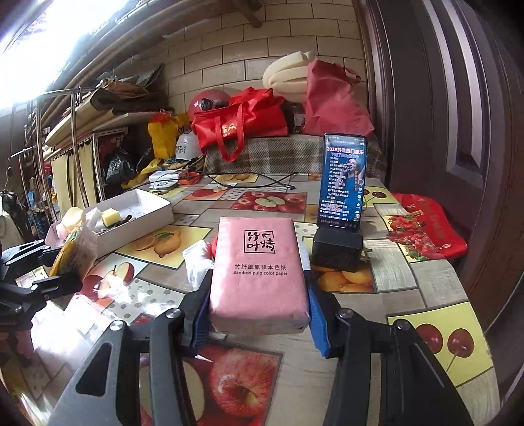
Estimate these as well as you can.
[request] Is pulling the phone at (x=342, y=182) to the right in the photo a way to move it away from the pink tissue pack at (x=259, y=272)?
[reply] yes
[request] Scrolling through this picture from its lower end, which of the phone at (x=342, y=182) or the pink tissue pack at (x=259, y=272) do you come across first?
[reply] the pink tissue pack
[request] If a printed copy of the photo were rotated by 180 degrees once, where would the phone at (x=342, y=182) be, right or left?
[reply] left
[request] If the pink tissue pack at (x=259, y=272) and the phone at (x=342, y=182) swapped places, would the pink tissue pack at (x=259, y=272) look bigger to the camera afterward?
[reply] no
